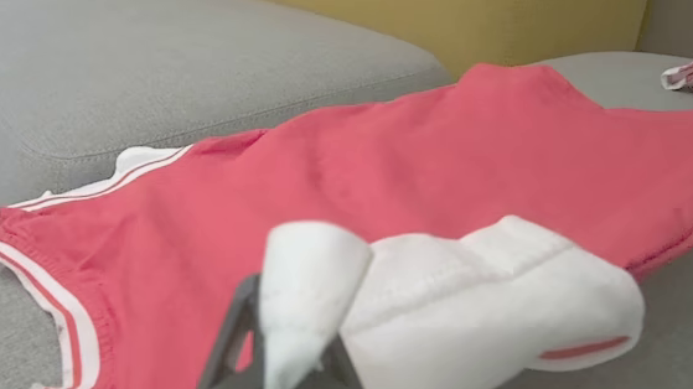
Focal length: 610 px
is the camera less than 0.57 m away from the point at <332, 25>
no
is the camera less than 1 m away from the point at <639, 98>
yes
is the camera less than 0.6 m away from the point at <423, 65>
no
